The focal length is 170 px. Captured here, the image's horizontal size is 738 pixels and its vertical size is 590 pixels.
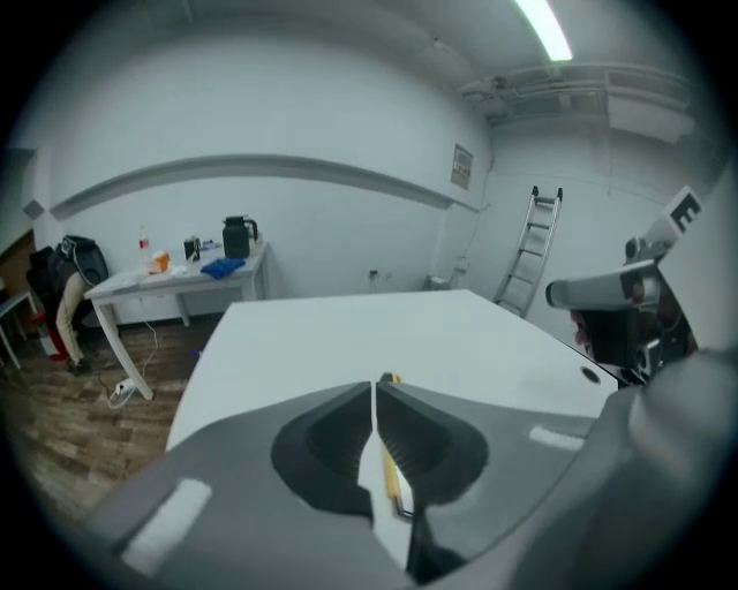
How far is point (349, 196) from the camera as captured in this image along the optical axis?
154.7 cm

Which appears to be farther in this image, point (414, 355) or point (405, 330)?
point (405, 330)

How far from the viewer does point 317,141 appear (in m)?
1.15

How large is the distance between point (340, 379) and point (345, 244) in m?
1.66

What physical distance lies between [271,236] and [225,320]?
1.36 metres

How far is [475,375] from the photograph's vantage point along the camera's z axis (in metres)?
0.25

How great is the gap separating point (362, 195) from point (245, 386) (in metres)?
1.80

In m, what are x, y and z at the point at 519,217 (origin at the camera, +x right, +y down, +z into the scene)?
(2.098, -1.113, 1.894)

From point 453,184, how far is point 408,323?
238.6 cm

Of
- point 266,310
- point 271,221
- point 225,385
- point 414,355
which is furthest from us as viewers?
point 271,221

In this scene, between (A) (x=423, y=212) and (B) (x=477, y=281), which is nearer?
(A) (x=423, y=212)

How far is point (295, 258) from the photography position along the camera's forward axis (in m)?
1.57

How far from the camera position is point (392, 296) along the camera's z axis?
498 millimetres

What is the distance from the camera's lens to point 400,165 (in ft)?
5.07

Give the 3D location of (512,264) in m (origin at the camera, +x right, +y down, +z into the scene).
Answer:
(1.831, -0.405, 1.872)

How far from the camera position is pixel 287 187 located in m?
1.27

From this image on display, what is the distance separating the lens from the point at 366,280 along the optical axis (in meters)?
2.04
